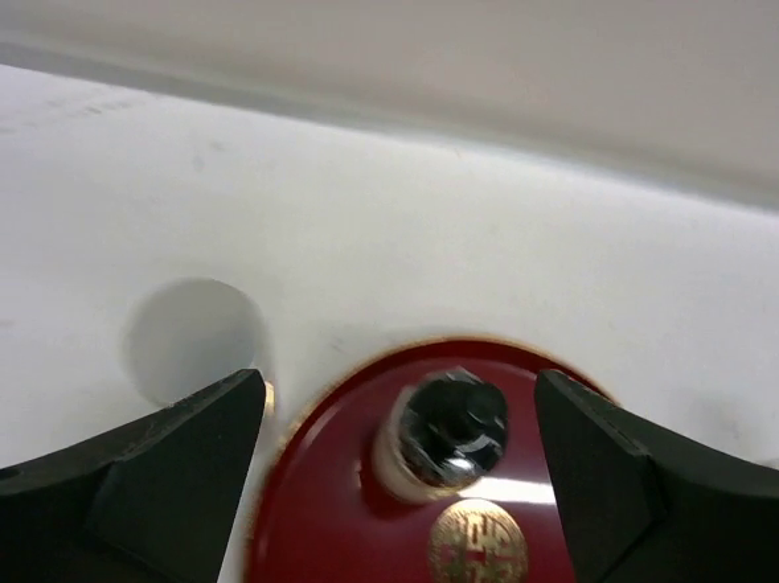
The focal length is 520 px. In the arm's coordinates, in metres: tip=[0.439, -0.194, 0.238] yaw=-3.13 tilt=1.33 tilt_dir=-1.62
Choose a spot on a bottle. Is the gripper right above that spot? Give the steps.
Bottle: pixel (443, 430)
Going straight down, the gripper lands at: (327, 488)
Error right in the image ≈ 0.045 m
Error up in the image ≈ 0.012 m
Image right, in the arm's axes = (cos(yaw), sin(yaw)) = (cos(-3.13), sin(-3.13)) = (-1.000, -0.012)
Image up, in the arm's axes = (-sin(yaw), cos(yaw)) = (0.012, -1.000)
Move = error right × image right + error up × image up = 0.045 × (-1.000, -0.012) + 0.012 × (0.012, -1.000) = (-0.045, -0.013) m
New position = tip + move = (0.439, -0.194) + (-0.045, -0.013) = (0.394, -0.207) m
Distance to move = √((-0.045)² + (-0.013)²) = 0.047 m
Lined up (within 0.02 m)? 0.047 ≥ 0.02, so no
